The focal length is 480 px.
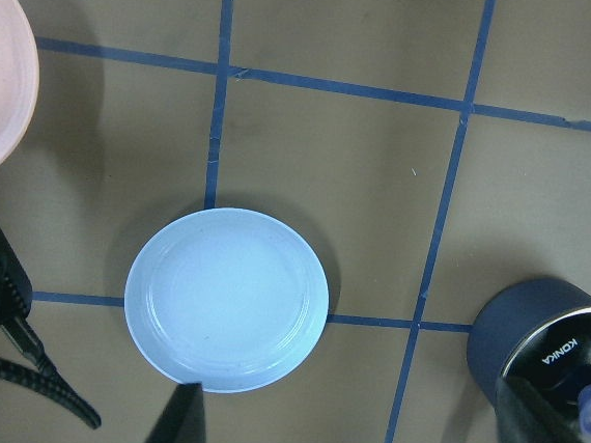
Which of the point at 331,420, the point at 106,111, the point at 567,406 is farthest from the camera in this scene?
the point at 331,420

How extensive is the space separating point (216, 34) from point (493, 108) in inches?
10.86

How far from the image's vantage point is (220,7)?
0.426 meters

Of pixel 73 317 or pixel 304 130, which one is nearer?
pixel 304 130

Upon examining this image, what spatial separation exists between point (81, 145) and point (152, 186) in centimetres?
7.2

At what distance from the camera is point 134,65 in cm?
43.4

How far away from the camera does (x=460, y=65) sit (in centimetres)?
45.7

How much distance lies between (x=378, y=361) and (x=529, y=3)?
400 mm

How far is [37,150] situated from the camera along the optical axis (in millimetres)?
449

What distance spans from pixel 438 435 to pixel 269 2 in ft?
1.713

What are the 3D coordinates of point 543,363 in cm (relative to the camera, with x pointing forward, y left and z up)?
(46.1, -24.1, -13.8)

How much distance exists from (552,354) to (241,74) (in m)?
0.397

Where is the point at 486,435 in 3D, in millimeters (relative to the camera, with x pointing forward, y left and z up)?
(594, -238, -266)

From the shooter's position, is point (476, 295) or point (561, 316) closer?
point (561, 316)

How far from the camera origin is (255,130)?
0.460m

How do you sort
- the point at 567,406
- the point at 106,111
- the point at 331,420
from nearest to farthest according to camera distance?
the point at 106,111, the point at 567,406, the point at 331,420

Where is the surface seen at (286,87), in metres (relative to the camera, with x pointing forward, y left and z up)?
(0.451, 0.008, 0.125)

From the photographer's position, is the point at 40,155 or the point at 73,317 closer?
the point at 40,155

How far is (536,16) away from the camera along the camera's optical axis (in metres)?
0.449

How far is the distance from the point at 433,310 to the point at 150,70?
1.254 feet

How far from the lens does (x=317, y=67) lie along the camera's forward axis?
44.7 centimetres

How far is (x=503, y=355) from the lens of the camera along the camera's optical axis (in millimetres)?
473

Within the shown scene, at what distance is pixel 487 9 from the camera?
44.4 centimetres
